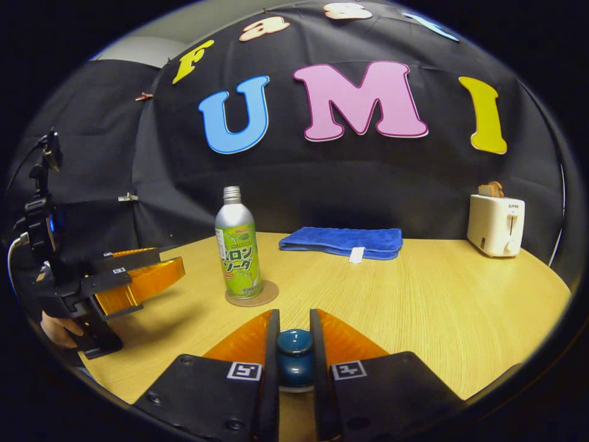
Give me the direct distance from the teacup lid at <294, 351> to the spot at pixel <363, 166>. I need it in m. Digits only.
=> 0.596
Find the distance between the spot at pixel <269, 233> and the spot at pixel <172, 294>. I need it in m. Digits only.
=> 0.551
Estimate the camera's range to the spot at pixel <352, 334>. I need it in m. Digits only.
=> 0.096
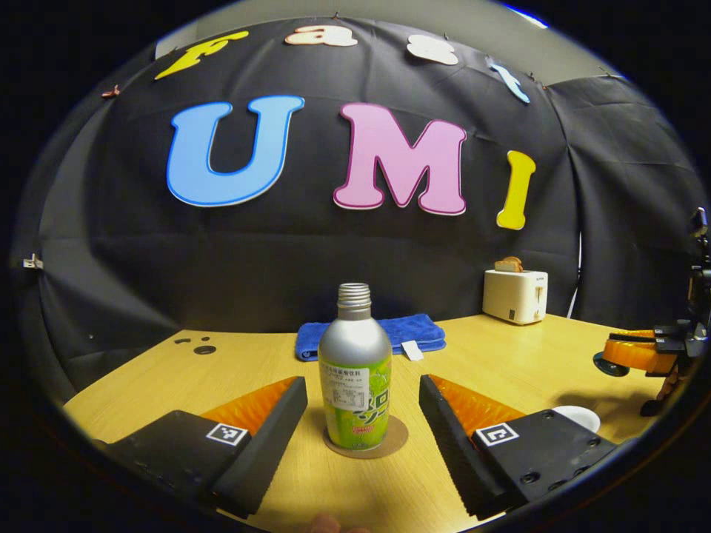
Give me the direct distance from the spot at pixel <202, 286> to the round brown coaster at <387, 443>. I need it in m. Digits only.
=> 0.412
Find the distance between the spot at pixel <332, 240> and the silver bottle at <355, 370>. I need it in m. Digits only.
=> 0.318
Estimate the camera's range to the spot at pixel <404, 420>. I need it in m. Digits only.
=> 0.180
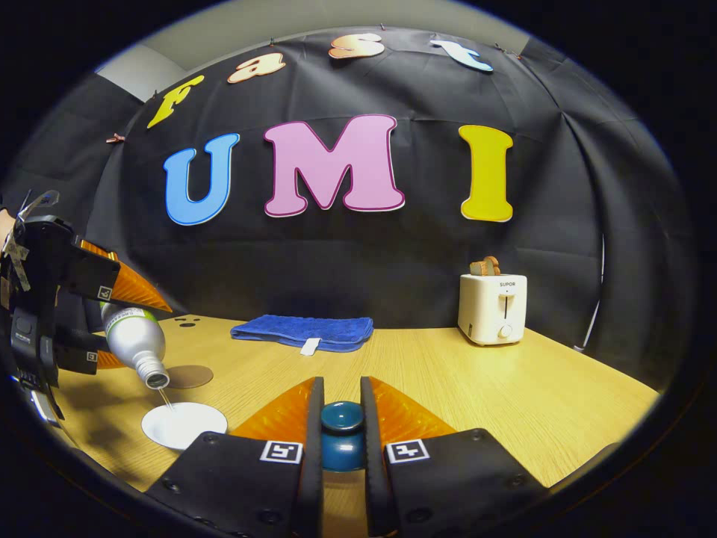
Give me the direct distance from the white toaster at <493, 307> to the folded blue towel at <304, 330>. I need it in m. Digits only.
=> 0.469
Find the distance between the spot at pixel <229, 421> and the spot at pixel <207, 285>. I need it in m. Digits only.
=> 0.646
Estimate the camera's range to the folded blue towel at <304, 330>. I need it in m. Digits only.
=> 0.608
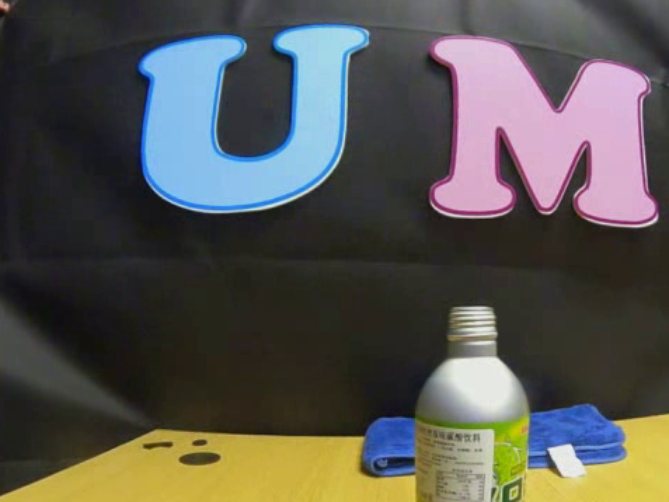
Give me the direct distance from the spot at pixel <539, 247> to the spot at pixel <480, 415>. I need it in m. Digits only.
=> 0.350
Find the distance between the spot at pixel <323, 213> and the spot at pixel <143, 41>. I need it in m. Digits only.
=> 0.353
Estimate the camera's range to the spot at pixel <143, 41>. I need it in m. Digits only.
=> 0.472
